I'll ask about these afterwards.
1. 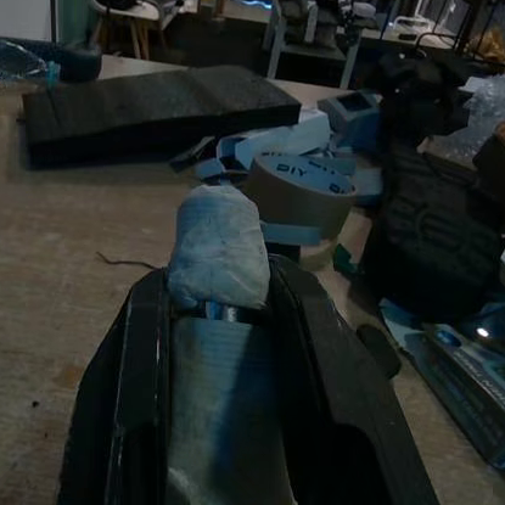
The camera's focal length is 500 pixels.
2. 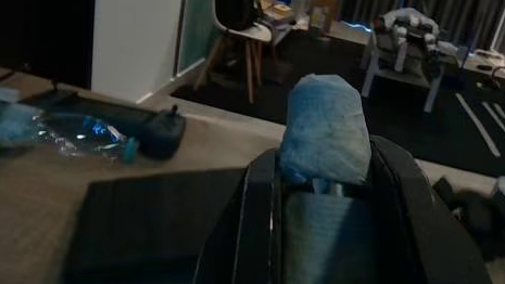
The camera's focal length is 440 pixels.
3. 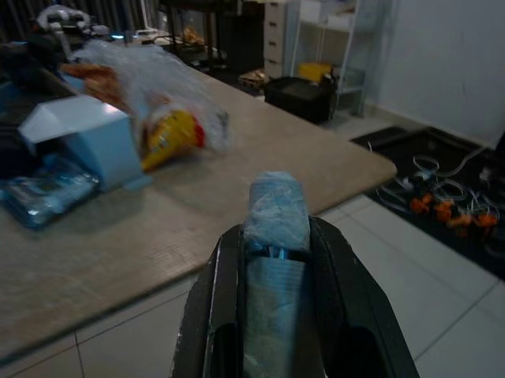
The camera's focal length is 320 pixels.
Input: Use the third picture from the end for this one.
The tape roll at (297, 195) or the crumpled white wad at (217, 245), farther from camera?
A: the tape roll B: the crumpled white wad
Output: A
